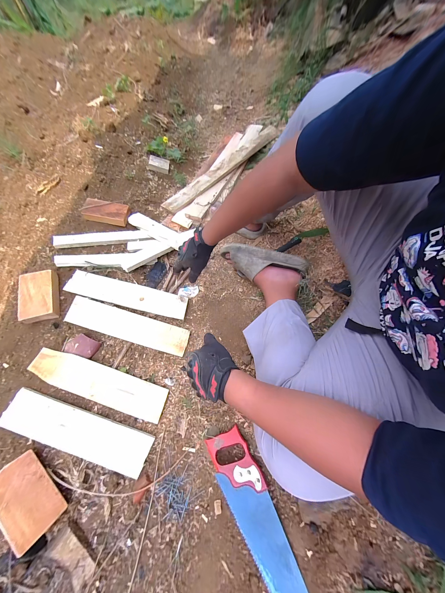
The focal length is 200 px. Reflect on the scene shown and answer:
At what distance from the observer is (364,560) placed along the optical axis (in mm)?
350

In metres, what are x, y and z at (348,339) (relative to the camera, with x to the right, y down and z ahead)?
(0.263, 0.090, 0.409)

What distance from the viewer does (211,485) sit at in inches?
18.44

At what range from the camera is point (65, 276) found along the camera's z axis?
2.363 ft

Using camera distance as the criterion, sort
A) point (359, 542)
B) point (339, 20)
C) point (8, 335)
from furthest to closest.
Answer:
point (339, 20)
point (8, 335)
point (359, 542)

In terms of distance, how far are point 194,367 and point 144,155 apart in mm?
1250

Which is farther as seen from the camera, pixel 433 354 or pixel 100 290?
pixel 100 290

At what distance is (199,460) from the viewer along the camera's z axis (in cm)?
49.6

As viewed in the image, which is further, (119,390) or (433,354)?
(119,390)

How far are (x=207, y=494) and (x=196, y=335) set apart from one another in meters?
0.39

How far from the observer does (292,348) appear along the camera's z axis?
1.443ft

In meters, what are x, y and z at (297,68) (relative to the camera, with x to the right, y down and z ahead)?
(0.546, -1.658, 1.427)

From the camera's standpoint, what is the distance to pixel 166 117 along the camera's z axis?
1.28 m

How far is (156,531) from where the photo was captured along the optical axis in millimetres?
447

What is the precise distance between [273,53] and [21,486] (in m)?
2.92

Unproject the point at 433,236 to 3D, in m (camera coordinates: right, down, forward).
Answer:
(0.239, -0.068, 0.222)

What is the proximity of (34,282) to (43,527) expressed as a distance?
621 mm

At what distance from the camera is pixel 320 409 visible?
1.000ft

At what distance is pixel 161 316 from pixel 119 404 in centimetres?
28.0

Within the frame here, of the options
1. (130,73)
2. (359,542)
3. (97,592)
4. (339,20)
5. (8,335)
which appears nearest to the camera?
(359,542)

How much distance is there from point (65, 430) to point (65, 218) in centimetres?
78.9

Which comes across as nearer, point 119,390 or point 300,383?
point 300,383

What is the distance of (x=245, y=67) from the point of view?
71.16 inches
